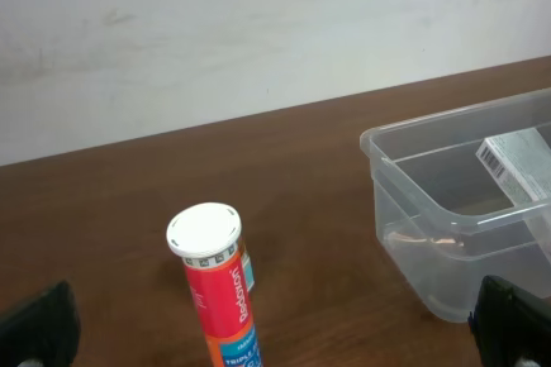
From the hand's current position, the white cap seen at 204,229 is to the left.
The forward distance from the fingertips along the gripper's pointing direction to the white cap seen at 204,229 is eight centimetres.
